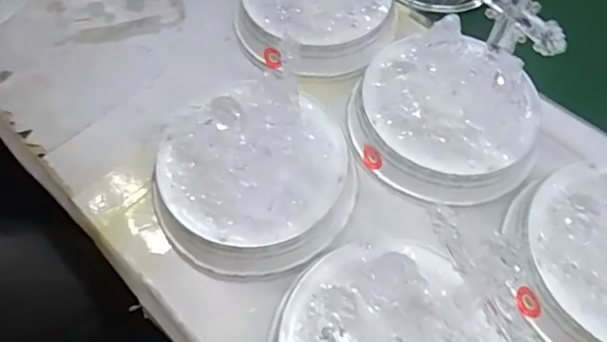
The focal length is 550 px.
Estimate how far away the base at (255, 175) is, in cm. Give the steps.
Edges: (152, 179), (357, 179)
Actual size: about 15.2 cm
Apparent size = 357 - 152 = 205 px
Depth = focal length * actual size / apparent size = 550 * 15.2 / 205 = 40.8 cm
